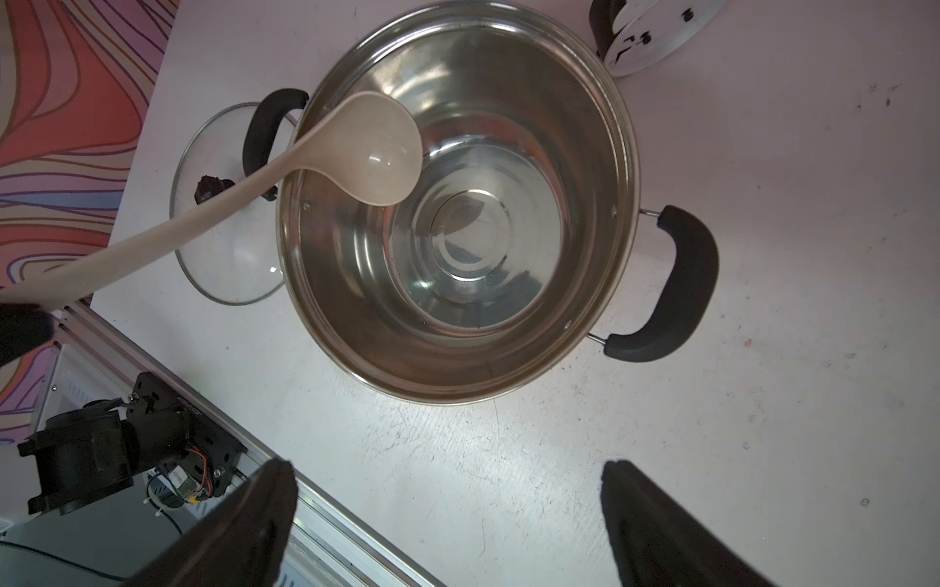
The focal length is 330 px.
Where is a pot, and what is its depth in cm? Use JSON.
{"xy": [448, 290], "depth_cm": 35.2}
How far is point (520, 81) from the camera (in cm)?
25.3
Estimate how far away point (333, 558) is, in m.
0.377
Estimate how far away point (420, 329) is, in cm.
33.0
